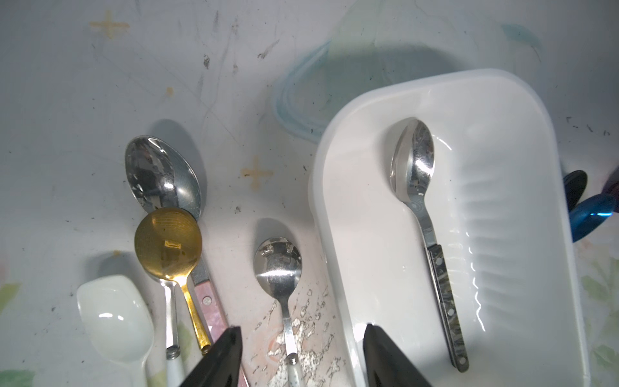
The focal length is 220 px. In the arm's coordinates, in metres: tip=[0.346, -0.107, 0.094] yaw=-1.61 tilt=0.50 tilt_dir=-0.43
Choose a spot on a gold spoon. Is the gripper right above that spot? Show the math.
Gold spoon: pixel (168, 237)
Spot straight below the gripper: (287, 277)
Offset right in the picture ≈ -0.078 m
Offset up in the picture ≈ 0.029 m
Picture right, in the arm's axes = (cos(yaw), sin(yaw)) = (cos(-1.61), sin(-1.61)) = (-0.039, -0.999)
Picture up, in the arm's axes = (-sin(yaw), cos(yaw)) = (0.999, -0.039)
Move = offset right × picture right + offset up × picture up = -0.078 × (-0.039, -0.999) + 0.029 × (0.999, -0.039) = (0.032, 0.077) m
Goal = tip + move = (0.346, -0.107) + (0.032, 0.077) = (0.378, -0.030) m
Distance to move = √(0.032² + 0.077²) = 0.083 m
Lined up (within 0.02 m)? 0.083 ≥ 0.02, so no
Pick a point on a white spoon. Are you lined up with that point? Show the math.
White spoon: pixel (114, 315)
Spot straight below the gripper: (287, 277)
Offset right in the picture ≈ -0.112 m
Offset up in the picture ≈ -0.018 m
Picture right, in the arm's axes = (cos(yaw), sin(yaw)) = (cos(-1.61), sin(-1.61)) = (-0.039, -0.999)
Picture up, in the arm's axes = (-sin(yaw), cos(yaw)) = (0.999, -0.039)
Move = offset right × picture right + offset up × picture up = -0.112 × (-0.039, -0.999) + (-0.018) × (0.999, -0.039) = (-0.014, 0.113) m
Goal = tip + move = (0.346, -0.107) + (-0.014, 0.113) = (0.332, 0.006) m
Distance to move = √((-0.014)² + 0.113²) = 0.114 m
Lined up (within 0.02 m)? 0.114 ≥ 0.02, so no
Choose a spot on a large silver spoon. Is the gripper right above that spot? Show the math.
Large silver spoon: pixel (413, 157)
Spot straight below the gripper: (287, 277)
Offset right in the picture ≈ 0.090 m
Offset up in the picture ≈ 0.080 m
Picture right, in the arm's axes = (cos(yaw), sin(yaw)) = (cos(-1.61), sin(-1.61)) = (-0.039, -0.999)
Picture up, in the arm's axes = (-sin(yaw), cos(yaw)) = (0.999, -0.039)
Move = offset right × picture right + offset up × picture up = 0.090 × (-0.039, -0.999) + 0.080 × (0.999, -0.039) = (0.076, -0.093) m
Goal = tip + move = (0.346, -0.107) + (0.076, -0.093) = (0.422, -0.200) m
Distance to move = √(0.076² + (-0.093)²) = 0.120 m
Lined up (within 0.02 m)? 0.120 ≥ 0.02, so no
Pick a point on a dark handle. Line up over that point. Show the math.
Dark handle: pixel (452, 329)
Spot straight below the gripper: (287, 277)
Offset right in the picture ≈ 0.144 m
Offset up in the picture ≈ -0.054 m
Picture right, in the arm's axes = (cos(yaw), sin(yaw)) = (cos(-1.61), sin(-1.61)) = (-0.039, -0.999)
Picture up, in the arm's axes = (-sin(yaw), cos(yaw)) = (0.999, -0.039)
Move = offset right × picture right + offset up × picture up = 0.144 × (-0.039, -0.999) + (-0.054) × (0.999, -0.039) = (-0.060, -0.142) m
Goal = tip + move = (0.346, -0.107) + (-0.060, -0.142) = (0.286, -0.249) m
Distance to move = √((-0.060)² + (-0.142)²) = 0.154 m
Lined up before the move (within 0.02 m)? 0.154 ≥ 0.02, so no
